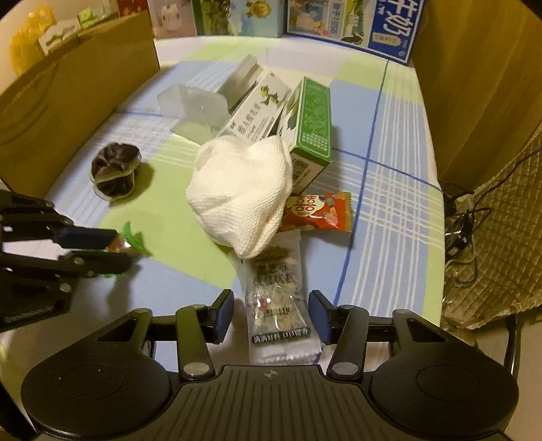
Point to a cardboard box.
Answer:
(68, 91)

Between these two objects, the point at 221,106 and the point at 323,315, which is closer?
the point at 323,315

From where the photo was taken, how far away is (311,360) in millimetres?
145

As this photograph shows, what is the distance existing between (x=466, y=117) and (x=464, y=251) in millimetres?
371

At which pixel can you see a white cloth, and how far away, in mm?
[242,191], 151 mm

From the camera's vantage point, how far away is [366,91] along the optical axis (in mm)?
316

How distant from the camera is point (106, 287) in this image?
0.176 m

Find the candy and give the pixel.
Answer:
(134, 239)

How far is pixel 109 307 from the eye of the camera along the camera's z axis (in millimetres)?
168

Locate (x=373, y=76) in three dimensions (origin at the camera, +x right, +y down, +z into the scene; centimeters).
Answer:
(17.5, -27.0, 34.5)

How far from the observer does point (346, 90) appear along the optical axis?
314 mm

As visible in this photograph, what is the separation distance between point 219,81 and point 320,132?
23.9 cm

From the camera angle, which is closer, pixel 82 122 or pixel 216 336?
pixel 216 336

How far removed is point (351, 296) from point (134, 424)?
165mm

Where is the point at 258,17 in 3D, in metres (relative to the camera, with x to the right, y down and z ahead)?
(-0.025, -0.458, 0.388)

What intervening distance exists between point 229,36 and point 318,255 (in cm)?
54.1

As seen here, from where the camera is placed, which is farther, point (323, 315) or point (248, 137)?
point (248, 137)

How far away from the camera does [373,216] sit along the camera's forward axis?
0.210 m

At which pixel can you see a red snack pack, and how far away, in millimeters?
(316, 211), 184 millimeters

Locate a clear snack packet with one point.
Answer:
(279, 305)

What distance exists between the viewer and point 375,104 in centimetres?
29.8

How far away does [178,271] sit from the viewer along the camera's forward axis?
0.609 feet
